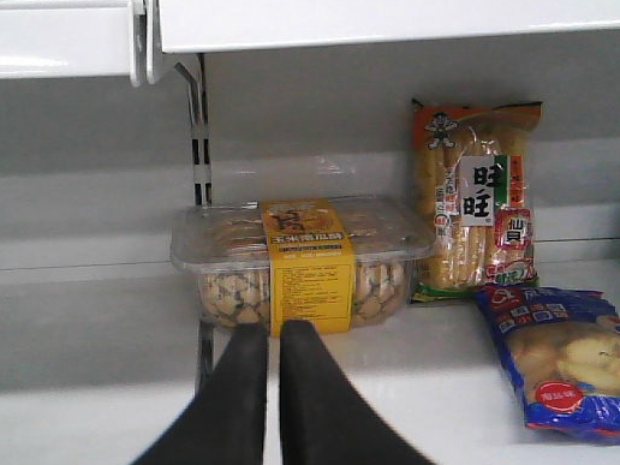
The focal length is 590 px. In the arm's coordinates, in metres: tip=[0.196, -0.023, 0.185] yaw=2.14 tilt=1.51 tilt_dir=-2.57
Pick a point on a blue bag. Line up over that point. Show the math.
Blue bag: pixel (571, 363)
Where the gripper would land: below the image
Gap right in the image: about 0.218 m
Gap up in the image: about 0.255 m
Image right, in the arm's axes = (cos(yaw), sin(yaw)) = (cos(2.14), sin(2.14)) = (-0.539, 0.842)
Image up, in the arm's axes = (-sin(yaw), cos(yaw)) = (-0.842, -0.539)
Move = gap right * image right + gap up * image up = 0.218 * (-0.539, 0.842) + 0.255 * (-0.842, -0.539) = (-0.332, 0.046) m
New position = tip + move = (0.196, -0.023) + (-0.332, 0.046) = (-0.136, 0.023) m
Distance to move = sqrt((-0.332)^2 + 0.046^2) = 0.335 m
Lined up before moving (within 0.02 m)? 0.335 >= 0.02, so no
